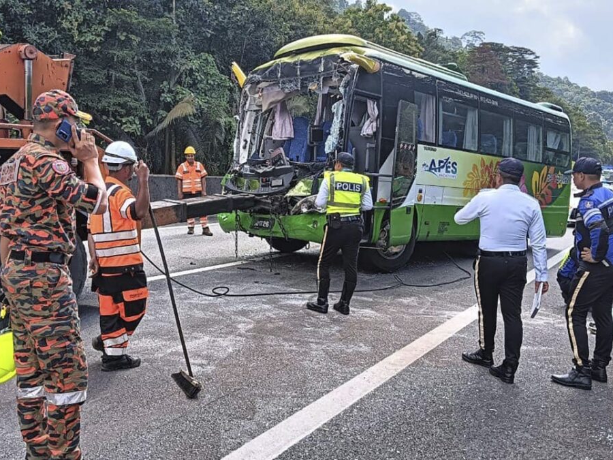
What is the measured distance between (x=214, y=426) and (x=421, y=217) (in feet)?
20.7

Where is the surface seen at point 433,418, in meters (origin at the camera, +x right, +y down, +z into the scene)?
(0.81, 1.21, 3.81)

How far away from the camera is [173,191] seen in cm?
1656

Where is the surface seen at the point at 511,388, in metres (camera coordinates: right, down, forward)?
(1.54, 1.19, 4.49)

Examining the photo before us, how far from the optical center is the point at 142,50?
17542mm

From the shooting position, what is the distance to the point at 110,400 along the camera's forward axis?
3.86 meters

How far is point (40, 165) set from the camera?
8.58 ft

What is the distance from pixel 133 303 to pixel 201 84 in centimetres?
1563

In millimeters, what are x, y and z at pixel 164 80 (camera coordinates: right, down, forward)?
(-4560, -4788, 18700)

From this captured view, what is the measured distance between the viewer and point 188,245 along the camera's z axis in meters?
10.9

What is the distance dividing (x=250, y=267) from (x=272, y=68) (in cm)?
308

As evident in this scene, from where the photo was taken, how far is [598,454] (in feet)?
11.3

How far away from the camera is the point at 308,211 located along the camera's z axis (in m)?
8.02

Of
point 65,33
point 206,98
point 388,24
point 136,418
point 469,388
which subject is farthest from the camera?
point 388,24

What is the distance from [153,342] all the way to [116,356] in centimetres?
70

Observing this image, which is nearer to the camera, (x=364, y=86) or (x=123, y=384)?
(x=123, y=384)

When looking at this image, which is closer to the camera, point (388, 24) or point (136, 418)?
point (136, 418)

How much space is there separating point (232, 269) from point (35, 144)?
6041 millimetres

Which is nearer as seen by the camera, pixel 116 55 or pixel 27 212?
pixel 27 212

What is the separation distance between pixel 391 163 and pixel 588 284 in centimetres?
412

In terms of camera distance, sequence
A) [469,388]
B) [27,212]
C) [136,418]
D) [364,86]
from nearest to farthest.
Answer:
[27,212], [136,418], [469,388], [364,86]

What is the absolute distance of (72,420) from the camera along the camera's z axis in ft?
9.11

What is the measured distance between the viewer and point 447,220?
9.94 m
